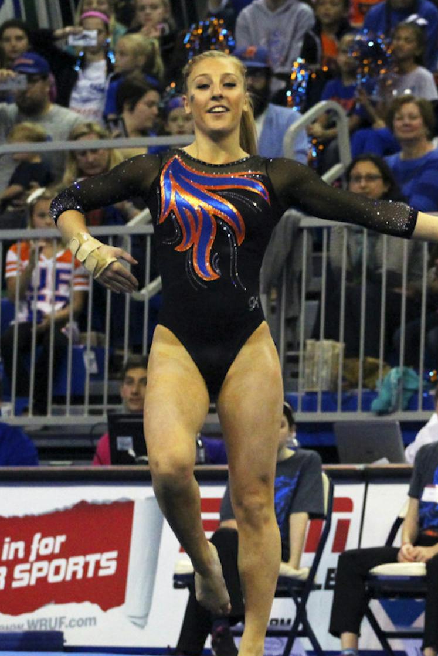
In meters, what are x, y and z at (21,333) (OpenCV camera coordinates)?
(-1.17, 0.03, 19.52)

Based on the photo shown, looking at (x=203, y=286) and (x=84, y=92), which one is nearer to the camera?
(x=203, y=286)

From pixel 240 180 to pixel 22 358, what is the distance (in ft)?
32.1

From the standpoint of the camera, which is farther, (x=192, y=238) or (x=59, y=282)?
(x=59, y=282)

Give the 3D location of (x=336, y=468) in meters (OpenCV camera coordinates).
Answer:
(0.60, 0.72, 16.76)

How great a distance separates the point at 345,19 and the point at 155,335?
15065 millimetres

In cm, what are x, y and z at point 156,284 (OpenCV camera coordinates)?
(-37, -26, 1963)

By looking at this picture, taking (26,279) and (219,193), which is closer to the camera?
(219,193)

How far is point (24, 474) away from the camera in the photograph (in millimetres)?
17356

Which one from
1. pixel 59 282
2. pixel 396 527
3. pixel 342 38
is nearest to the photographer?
pixel 396 527

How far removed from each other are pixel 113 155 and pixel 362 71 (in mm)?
2285

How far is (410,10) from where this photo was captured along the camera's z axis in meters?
23.6

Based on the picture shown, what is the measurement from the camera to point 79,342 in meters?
19.5

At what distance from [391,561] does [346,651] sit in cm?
52

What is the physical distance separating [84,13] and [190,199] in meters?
17.0

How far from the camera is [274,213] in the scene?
9909 mm

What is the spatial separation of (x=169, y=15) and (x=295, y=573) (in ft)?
37.9

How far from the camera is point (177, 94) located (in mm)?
23485

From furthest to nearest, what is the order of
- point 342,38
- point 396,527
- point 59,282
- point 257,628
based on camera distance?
point 342,38 → point 59,282 → point 396,527 → point 257,628

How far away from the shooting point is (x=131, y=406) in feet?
58.7

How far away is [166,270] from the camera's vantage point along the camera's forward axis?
32.3 feet

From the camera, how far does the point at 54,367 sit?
19392mm

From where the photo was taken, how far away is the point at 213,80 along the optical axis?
9.85 metres
